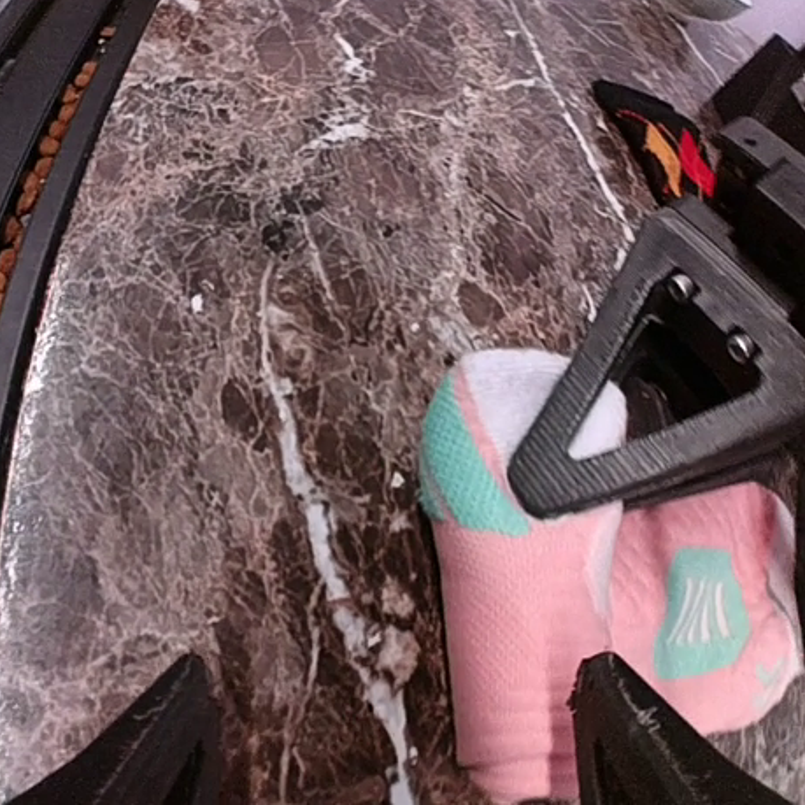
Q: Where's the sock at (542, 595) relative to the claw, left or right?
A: right
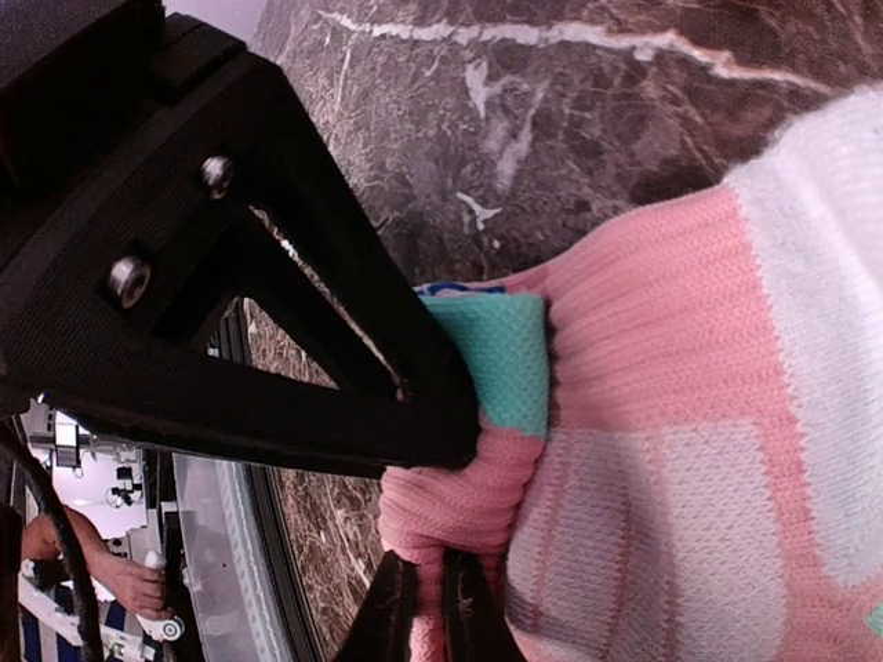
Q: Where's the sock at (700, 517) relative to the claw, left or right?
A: right
